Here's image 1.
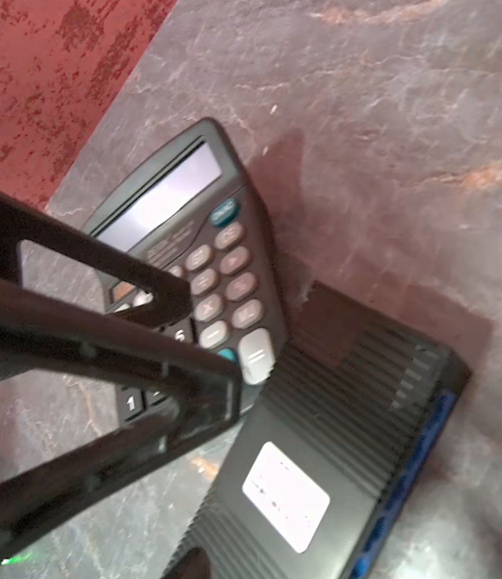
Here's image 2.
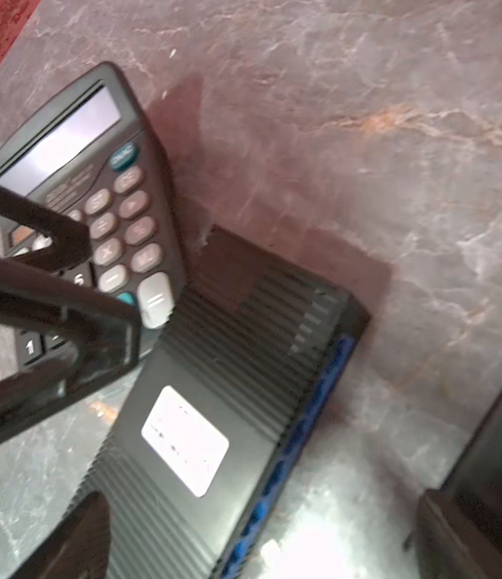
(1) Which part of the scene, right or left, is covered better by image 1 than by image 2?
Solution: Left.
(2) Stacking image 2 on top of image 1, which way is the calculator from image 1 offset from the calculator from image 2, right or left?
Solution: Right.
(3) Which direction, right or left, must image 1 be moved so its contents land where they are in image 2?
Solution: Left.
